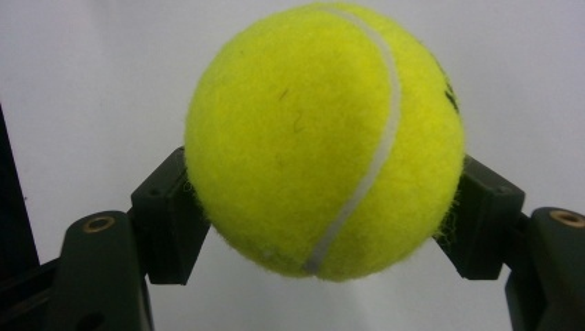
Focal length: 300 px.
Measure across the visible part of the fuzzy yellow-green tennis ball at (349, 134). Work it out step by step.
Physical span: about 5.9 cm
Opposite edges: (195, 186), (454, 100)
Span in the image = sqrt((454 - 195)^2 + (186 - 100)^2) = 273 px
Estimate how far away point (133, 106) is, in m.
0.219
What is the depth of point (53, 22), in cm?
23.4
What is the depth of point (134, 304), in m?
0.050
